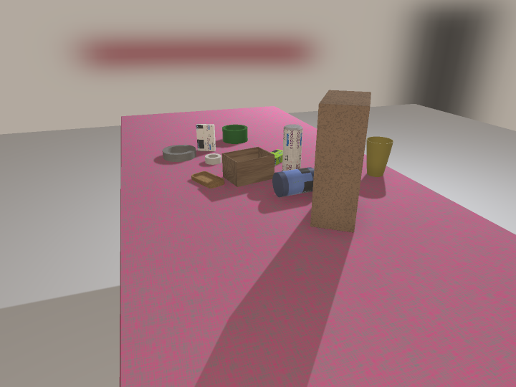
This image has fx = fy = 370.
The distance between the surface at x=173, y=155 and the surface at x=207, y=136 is 14.4 cm.
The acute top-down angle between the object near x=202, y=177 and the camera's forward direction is 44°.
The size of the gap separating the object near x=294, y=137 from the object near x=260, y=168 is 4.5 cm.
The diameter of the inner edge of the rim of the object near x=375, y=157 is 6.8 cm.
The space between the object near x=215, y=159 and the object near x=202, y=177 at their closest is 8.6 cm.
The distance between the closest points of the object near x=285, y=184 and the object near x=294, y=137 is 8.2 cm.
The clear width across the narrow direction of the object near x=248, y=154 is 8.0 cm.
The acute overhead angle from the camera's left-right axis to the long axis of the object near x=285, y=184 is 23°.
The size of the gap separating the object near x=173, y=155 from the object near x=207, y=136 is 2.5 cm.
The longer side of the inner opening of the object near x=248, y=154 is 11.1 cm.
